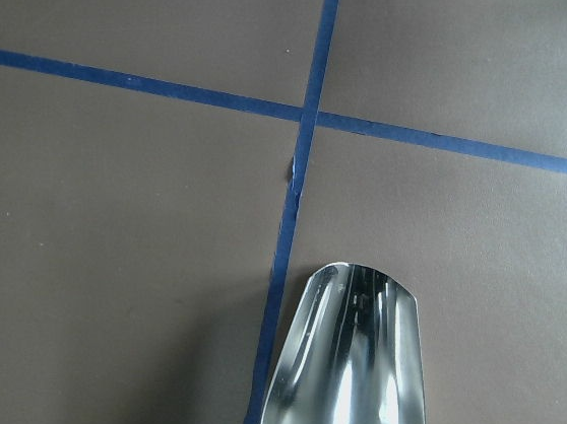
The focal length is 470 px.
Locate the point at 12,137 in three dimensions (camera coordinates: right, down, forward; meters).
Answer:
(-0.180, -0.050, 0.308)

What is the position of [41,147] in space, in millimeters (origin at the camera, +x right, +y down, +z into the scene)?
(-161, -43, 309)

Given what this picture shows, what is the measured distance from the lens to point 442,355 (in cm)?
32.0

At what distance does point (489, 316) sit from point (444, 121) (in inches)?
5.38

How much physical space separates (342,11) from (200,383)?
0.269 m

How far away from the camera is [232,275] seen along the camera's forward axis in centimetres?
31.4

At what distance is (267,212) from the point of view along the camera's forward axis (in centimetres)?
31.5

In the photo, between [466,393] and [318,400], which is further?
[466,393]

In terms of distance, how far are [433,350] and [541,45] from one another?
22.4 centimetres

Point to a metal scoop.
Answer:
[353, 363]

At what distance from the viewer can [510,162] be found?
323mm

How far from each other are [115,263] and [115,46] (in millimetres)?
146

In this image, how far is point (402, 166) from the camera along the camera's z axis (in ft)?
1.049

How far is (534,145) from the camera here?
1.064 feet

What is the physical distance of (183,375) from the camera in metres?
0.312

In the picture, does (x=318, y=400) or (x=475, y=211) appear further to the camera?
(x=475, y=211)

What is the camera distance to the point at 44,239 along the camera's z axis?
1.012ft
